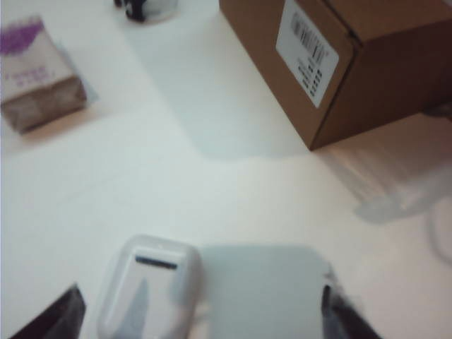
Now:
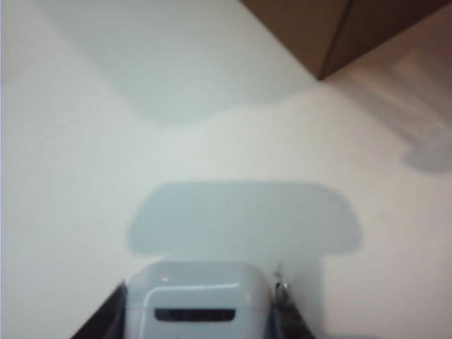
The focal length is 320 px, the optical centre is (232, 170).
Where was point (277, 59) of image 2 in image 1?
[286, 132]
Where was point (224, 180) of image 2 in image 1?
[237, 200]
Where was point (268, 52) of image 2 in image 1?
[281, 127]
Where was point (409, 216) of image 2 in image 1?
[349, 246]
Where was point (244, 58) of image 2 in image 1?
[265, 128]
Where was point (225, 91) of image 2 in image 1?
[249, 146]
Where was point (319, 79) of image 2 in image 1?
[310, 150]
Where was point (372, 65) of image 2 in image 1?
[346, 148]
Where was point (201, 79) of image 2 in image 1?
[235, 136]
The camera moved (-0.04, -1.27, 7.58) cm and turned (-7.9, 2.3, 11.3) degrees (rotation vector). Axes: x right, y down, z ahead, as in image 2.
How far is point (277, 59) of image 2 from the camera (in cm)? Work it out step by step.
Same point in image 1: (286, 132)
Lens distortion: small
Corrected for the turn = (286, 132) rotated by (7.9, -2.3, -11.3) degrees = (261, 78)
Parallax in y = 78 − 59 = 19 px
Pixels from centre = 78 − 170 = -92 px
Depth = (focal length × move down − pixels from centre × move ahead) ÷ parallax = (320 × (-1.27) − (-92) × 7.58) ÷ 19 = (-406.4 − (-697.36)) ÷ 19 = 290.96 ÷ 19 = 15.3 cm
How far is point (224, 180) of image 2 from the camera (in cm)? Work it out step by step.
Same point in image 1: (237, 200)
Lens distortion: small
Corrected for the turn = (237, 200) rotated by (7.9, -2.3, -11.3) degrees = (226, 156)
Parallax in y = 156 − 180 = -24 px
Pixels from centre = 156 − 170 = -14 px
Depth = (focal length × move down − pixels from centre × move ahead) ÷ parallax = (320 × (-1.27) − (-14) × 7.58) ÷ (-24) = (-406.4 − (-106.12)) ÷ (-24) = -300.28 ÷ (-24) = 12.5 cm
